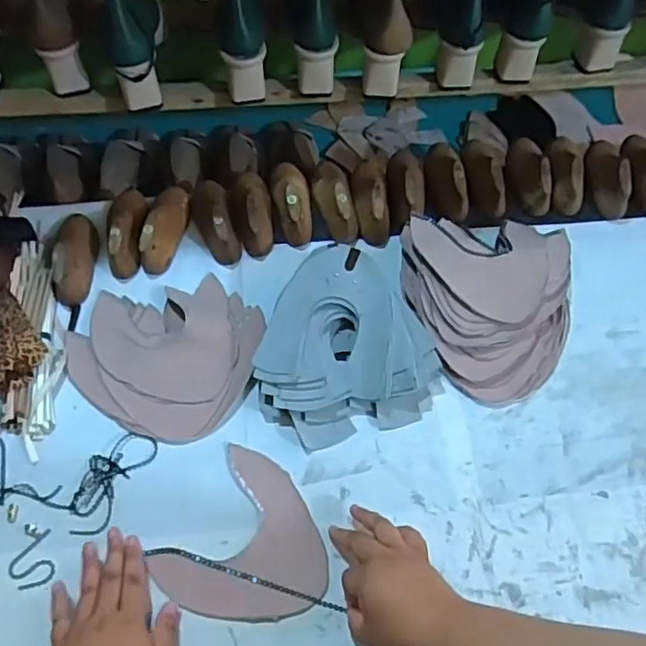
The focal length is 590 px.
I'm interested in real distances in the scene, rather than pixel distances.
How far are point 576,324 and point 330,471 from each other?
36.3cm

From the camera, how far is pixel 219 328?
2.393 ft

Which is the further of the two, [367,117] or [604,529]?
[367,117]

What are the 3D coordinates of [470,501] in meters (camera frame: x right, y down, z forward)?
(0.158, 0.192, 0.638)

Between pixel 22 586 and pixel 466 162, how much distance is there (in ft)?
2.412

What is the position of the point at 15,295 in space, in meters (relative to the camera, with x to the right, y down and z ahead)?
(-0.372, -0.033, 0.717)

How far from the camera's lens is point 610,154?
33.15 inches

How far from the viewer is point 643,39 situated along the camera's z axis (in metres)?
0.862

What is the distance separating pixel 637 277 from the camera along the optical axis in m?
0.780

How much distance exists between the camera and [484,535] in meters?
0.622

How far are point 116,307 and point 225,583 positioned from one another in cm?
35.7

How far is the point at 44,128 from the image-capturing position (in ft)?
3.550

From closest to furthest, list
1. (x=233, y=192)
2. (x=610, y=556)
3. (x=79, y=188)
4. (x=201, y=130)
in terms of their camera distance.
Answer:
(x=610, y=556), (x=233, y=192), (x=79, y=188), (x=201, y=130)

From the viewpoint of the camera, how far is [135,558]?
58.6 centimetres

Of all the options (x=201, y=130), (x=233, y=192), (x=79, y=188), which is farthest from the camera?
(x=201, y=130)

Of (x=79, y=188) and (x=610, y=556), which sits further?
(x=79, y=188)

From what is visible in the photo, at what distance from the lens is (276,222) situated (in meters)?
0.814

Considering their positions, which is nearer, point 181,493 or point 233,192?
point 181,493

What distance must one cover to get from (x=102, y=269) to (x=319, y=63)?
387mm

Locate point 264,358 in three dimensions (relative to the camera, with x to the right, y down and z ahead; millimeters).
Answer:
(-66, 41, 673)

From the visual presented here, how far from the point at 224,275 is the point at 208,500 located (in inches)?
11.48

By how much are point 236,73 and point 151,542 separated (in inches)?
21.86

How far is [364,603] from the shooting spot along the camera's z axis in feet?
1.719
